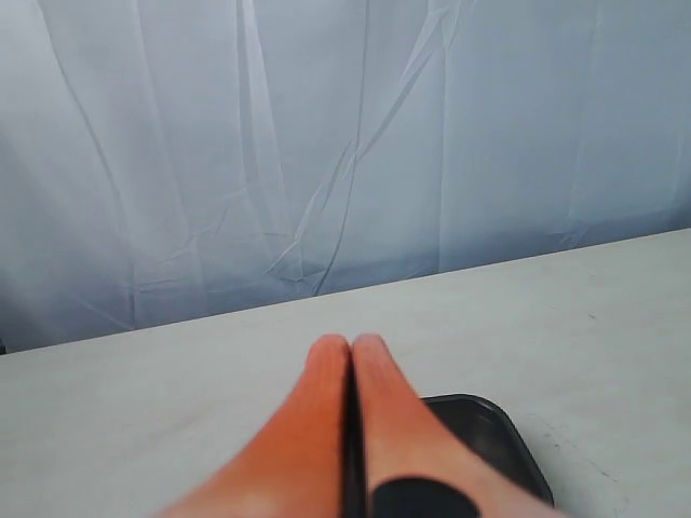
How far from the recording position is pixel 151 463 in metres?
0.549

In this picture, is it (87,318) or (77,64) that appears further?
(87,318)

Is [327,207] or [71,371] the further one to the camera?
[327,207]

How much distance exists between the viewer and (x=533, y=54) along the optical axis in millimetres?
776

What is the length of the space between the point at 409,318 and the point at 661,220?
0.578 m

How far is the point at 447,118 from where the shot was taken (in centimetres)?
79.0

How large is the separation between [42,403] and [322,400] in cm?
67.0

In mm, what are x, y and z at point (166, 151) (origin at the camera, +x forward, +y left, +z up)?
(716, 237, 112)

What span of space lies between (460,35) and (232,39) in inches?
12.16

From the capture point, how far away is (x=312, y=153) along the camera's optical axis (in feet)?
2.514

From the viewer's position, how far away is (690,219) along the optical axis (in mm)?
1021

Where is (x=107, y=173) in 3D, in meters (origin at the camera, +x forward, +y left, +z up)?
(0.712, 0.314, 0.082)

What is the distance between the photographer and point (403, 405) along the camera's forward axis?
0.281 ft

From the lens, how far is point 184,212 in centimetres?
76.3

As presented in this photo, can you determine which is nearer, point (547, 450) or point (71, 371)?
point (547, 450)

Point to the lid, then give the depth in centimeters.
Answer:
(490,438), 50.2 centimeters

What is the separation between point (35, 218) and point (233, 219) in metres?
0.260

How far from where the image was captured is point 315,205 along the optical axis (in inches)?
31.83
